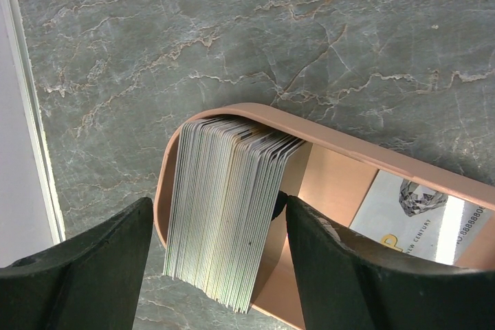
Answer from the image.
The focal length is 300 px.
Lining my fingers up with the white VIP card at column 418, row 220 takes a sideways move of 106mm to the right.
